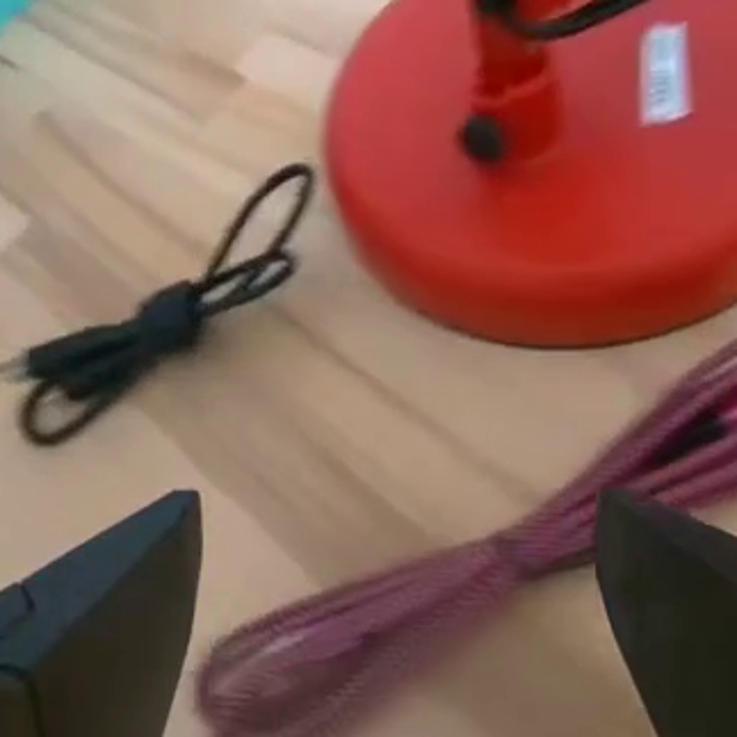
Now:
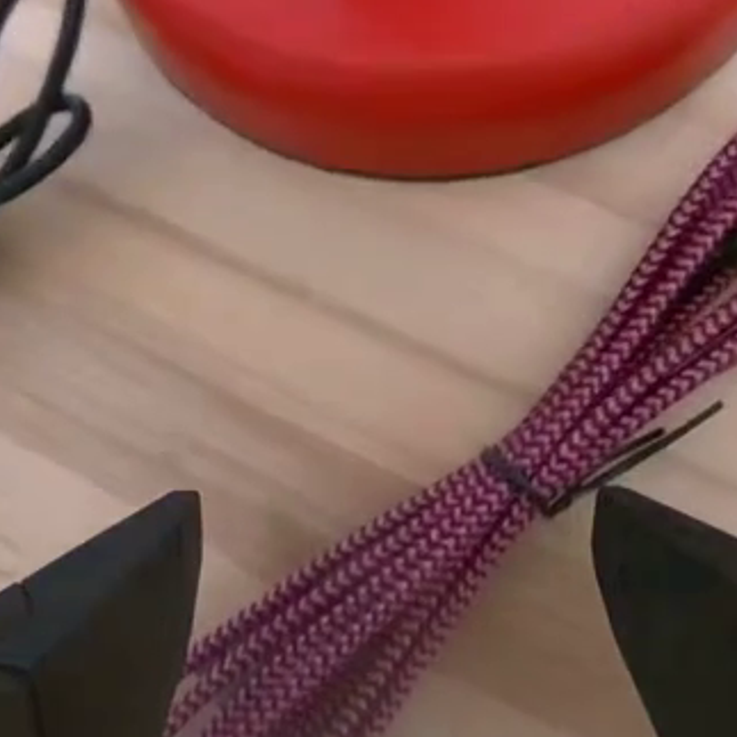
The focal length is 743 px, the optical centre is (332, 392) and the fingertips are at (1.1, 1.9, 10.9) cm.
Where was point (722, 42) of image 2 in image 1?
[734, 284]
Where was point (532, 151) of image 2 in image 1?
[584, 336]
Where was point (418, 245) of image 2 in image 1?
[493, 386]
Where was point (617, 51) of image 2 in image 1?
[641, 277]
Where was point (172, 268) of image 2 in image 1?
[324, 373]
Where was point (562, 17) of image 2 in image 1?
[606, 251]
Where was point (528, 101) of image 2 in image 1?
[577, 300]
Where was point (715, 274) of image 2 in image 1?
[690, 445]
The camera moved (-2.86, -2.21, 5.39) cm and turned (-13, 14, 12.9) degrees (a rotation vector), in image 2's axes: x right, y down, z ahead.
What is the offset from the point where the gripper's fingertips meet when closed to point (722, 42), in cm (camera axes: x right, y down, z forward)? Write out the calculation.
Same point in image 1: (734, 284)
Lens distortion: small
Corrected for the turn = (734, 284) rotated by (13, -14, -12.9) degrees = (492, 55)
Shift in x = 492 − 722 = -230 px
Pixels from centre = 492 − 332 = 160 px
Depth = (focal length × move right − pixels from centre × move ahead) ÷ shift = (743 × (-2.86) − 160 × 5.39) ÷ (-230) = (-2124.98 − 862.4) ÷ (-230) = -2987.38 ÷ (-230) = 13.0 cm
Right of the camera = (x − centre x) × depth ÷ focal length = (722 − 332) × 13.0 ÷ 743 = 6.8 cm
Down from the camera = (y − centre y) × depth ÷ focal length = (42 − 392) × 13.0 ÷ 743 = -6.1 cm
From the fingertips = (right, down, depth) − fingertips = (6.8, -6.1, 13.0) − (1.1, 1.9, 10.9) = (5.7, -8.0, 2.1) cm
Between the fingers? no
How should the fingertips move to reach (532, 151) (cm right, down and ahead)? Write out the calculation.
Same point in image 1: (584, 336)
Lens distortion: small
Corrected for the turn = (584, 336) rotated by (13, -14, -12.9) degrees = (364, 132)
Shift in x = 364 − 532 = -168 px
Pixels from centre = 364 − 332 = 32 px
Depth = (focal length × move right − pixels from centre × move ahead) ÷ shift = (743 × (-2.86) − 32 × 5.39) ÷ (-168) = (-2124.98 − 172.48) ÷ (-168) = -2297.46 ÷ (-168) = 13.7 cm
Right of the camera = (x − centre x) × depth ÷ focal length = (532 − 332) × 13.7 ÷ 743 = 3.7 cm
Down from the camera = (y − centre y) × depth ÷ focal length = (151 − 392) × 13.7 ÷ 743 = -4.4 cm
From the fingertips = (right, down, depth) − fingertips = (3.7, -4.4, 13.7) − (1.1, 1.9, 10.9) = (2.6, -6.3, 2.8) cm
Between the fingers? no
